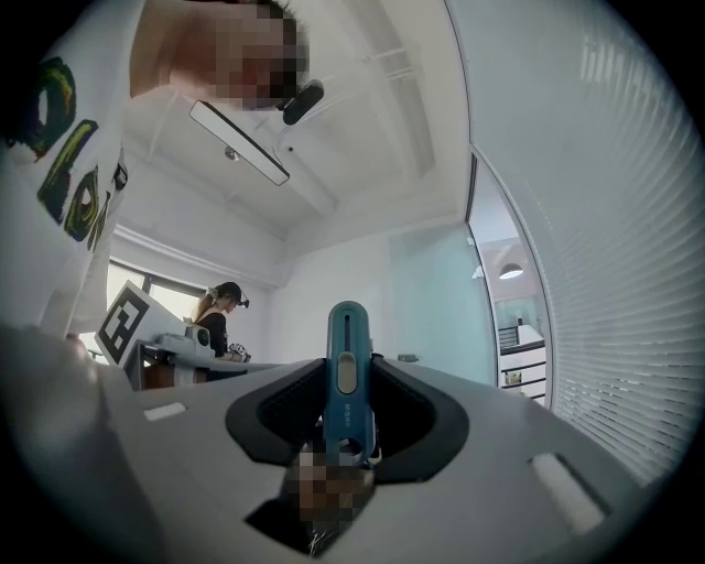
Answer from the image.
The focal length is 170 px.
lens-to-spot at column 375, row 170 distance:
2.25 m
distance from the spot at column 338, row 205 to the utility knife at column 349, row 365:
2.90 m
the utility knife at column 349, row 365 depth value:
0.10 m
closer: the spot at column 356, row 379 or the spot at column 213, row 191:
the spot at column 356, row 379
farther item, the spot at column 338, row 205 vs the spot at column 207, row 229:
the spot at column 338, row 205
estimated depth of the spot at column 312, row 214:
2.85 m
